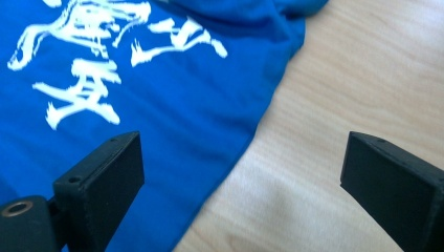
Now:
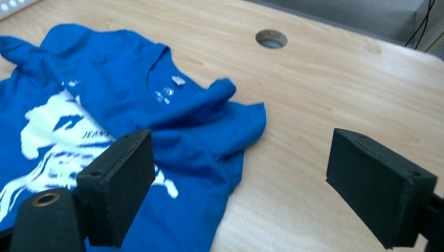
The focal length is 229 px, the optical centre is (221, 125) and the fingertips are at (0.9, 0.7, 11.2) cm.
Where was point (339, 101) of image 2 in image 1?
out of view
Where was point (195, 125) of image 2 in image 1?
out of view
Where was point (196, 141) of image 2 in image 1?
out of view
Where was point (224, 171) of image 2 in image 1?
[287, 27]
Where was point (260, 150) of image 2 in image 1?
[322, 22]
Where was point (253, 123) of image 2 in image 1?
out of view
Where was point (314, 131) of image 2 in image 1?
[389, 9]
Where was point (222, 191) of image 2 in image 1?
[284, 48]
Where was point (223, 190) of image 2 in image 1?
[285, 47]
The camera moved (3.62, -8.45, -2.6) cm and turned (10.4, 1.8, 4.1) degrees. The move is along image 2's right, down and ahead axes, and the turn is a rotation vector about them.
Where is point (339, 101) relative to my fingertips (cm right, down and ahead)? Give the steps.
Same point in image 1: out of view, so can't triangulate
Depth by eye ~ 28.2 cm
Right of the camera ~ 14.7 cm
Down from the camera ~ -3.0 cm
From the fingertips = (right, down, depth) - fingertips = (14.7, -3.0, 28.2) - (0.9, 0.7, 11.2) = (13.8, -3.7, 17.0) cm
Would the fingertips close on that exact spot? no
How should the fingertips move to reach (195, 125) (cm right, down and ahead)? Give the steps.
Same point in image 1: out of view, so can't triangulate
Depth by eye ~ 23.3 cm
Right of the camera = (x - centre x) * depth / focal length = (195 - 221) * 23.3 / 229 = -2.6 cm
Down from the camera = (y - centre y) * depth / focal length = (125 - 125) * 23.3 / 229 = 0.0 cm
From the fingertips = (right, down, depth) - fingertips = (-2.6, 0.0, 23.3) - (0.9, 0.7, 11.2) = (-3.5, -0.7, 12.1) cm
Would the fingertips close on that exact spot? no
